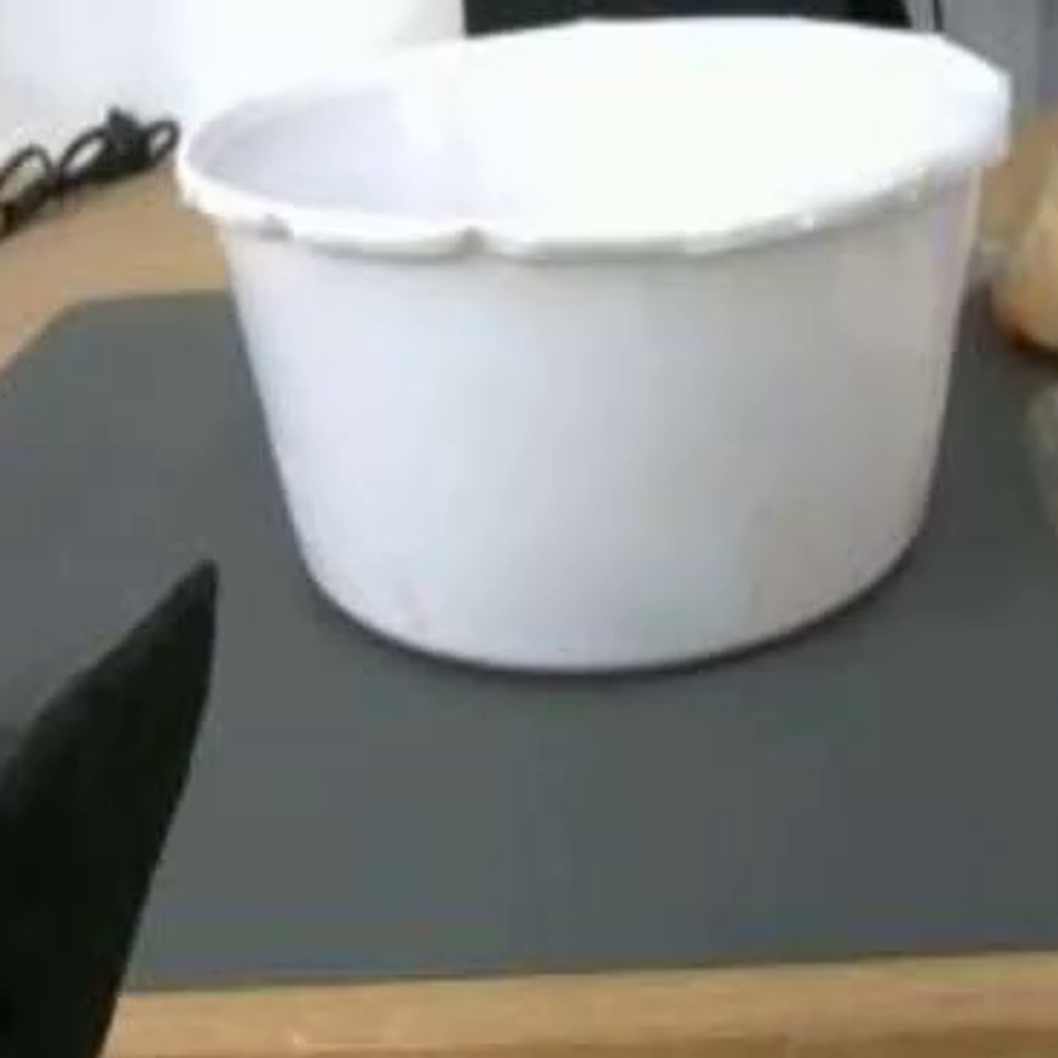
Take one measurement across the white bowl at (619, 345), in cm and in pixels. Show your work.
Actual span ≈ 17.7 cm
Edges: (250, 360), (953, 332)
Apparent span = √((953 - 250)² + (360 - 332)²) = 704 px
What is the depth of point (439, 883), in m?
0.29
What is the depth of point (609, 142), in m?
0.48
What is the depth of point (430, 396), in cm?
31.5
